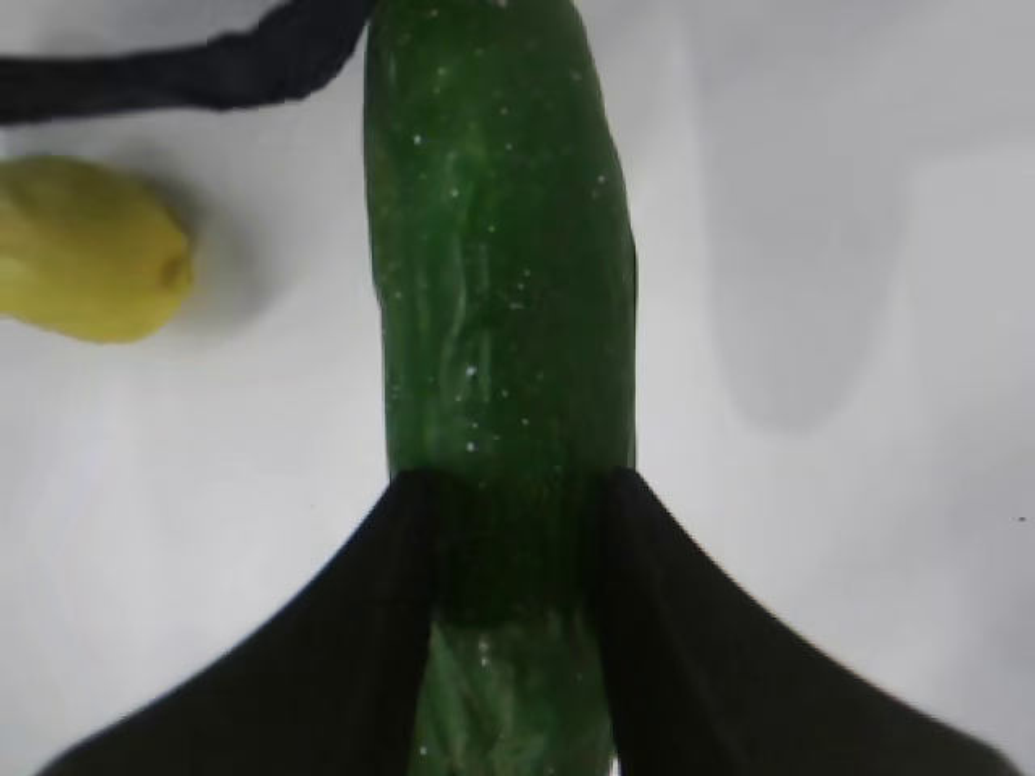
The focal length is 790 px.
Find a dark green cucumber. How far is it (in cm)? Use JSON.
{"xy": [494, 243], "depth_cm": 11.0}
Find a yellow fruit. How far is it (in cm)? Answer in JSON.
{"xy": [81, 249], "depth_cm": 22.1}
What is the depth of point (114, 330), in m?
0.23
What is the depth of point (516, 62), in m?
0.11
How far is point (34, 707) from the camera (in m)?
0.31
